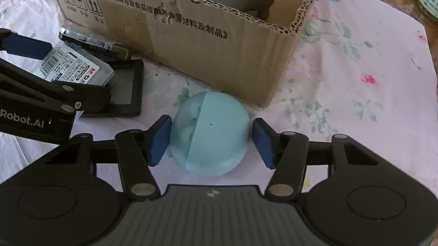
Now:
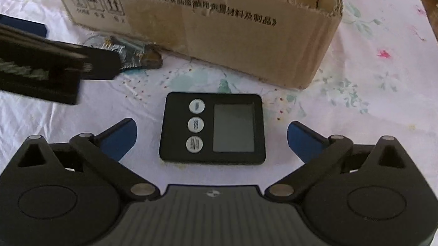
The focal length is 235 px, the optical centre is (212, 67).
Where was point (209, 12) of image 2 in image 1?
[168, 20]
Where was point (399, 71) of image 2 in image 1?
[383, 99]
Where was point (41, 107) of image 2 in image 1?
hidden
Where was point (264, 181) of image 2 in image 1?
hidden
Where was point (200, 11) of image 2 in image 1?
[160, 18]
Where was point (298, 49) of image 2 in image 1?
[252, 65]
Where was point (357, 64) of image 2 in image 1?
[334, 87]
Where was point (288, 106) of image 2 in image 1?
hidden
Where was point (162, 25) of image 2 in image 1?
[132, 29]
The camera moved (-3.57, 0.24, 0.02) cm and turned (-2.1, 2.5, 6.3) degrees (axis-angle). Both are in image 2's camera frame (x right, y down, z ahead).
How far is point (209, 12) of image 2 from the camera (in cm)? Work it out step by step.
In image 1: (168, 20)
Lens distortion: small
With the camera's turn undone = (168, 20) rotated by (2.1, -2.5, -6.3) degrees = (151, 16)
Disparity in x = 151 - 209 = -58 px
Pixels from centre = 151 - 212 = -61 px
Depth = (focal length * move right - pixels from centre * move ahead) / disparity = (235 * (-3.57) - (-61) * 0.02) / (-58) = (-838.95 - (-1.22)) / (-58) = -837.73 / (-58) = 14.4 cm
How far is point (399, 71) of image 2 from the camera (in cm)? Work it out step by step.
In image 1: (383, 99)
Lens distortion: too large to triangulate
Estimated depth ≈ 18.4 cm
